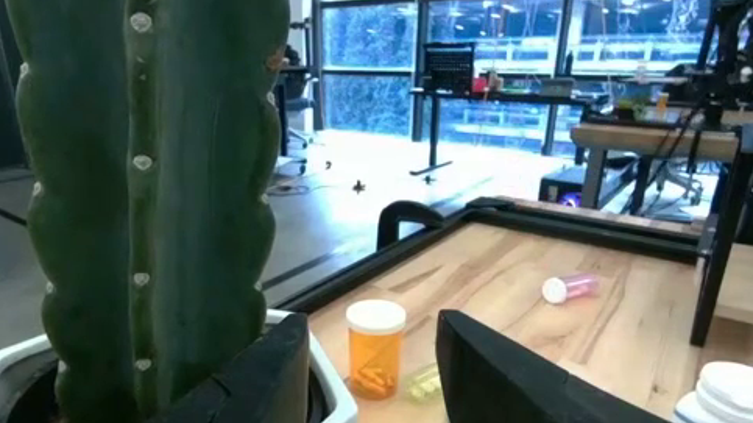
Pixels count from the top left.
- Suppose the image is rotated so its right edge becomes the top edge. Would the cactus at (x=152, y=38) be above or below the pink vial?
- below
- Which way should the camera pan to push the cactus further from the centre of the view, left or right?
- right
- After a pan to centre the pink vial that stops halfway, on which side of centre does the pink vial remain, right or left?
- right
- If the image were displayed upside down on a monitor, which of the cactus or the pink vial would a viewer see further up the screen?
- the pink vial
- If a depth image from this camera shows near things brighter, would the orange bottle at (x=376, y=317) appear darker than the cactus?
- yes
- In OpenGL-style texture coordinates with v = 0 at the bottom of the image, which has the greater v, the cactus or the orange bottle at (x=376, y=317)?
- the cactus
